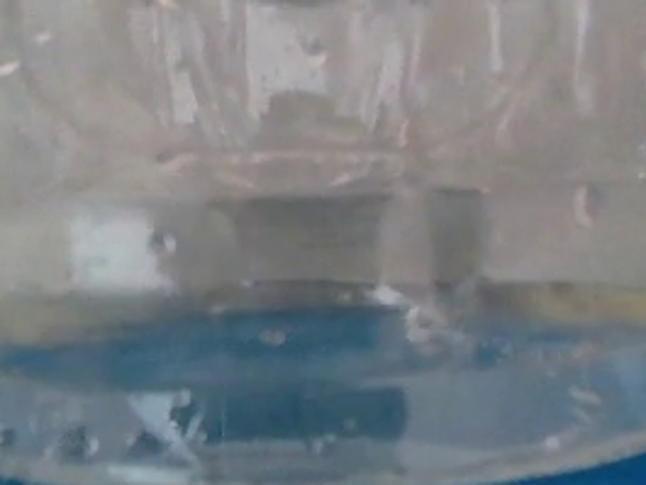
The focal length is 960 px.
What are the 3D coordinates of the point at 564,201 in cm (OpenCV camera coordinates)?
(2.9, -0.5, 11.3)

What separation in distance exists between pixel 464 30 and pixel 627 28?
0.064 ft

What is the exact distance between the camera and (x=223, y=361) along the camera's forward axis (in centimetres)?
6.2

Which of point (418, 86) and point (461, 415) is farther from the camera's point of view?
point (418, 86)

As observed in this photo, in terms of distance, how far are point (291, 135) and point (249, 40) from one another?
13 mm

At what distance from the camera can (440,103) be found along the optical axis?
114 millimetres

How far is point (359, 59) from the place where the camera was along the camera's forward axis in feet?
0.376

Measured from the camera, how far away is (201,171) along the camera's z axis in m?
0.115

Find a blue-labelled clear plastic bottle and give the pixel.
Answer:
(279, 188)

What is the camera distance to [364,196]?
4.47 inches

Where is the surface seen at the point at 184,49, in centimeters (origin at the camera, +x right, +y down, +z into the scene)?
(-1.7, -2.4, 11.6)

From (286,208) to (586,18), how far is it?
0.043m

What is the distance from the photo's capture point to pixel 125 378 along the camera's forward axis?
0.201ft

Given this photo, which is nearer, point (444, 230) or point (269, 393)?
point (269, 393)

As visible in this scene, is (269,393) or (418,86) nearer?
(269,393)

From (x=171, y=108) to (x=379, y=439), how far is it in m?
0.068

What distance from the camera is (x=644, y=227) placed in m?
0.113

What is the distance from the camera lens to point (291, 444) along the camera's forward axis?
0.058 metres
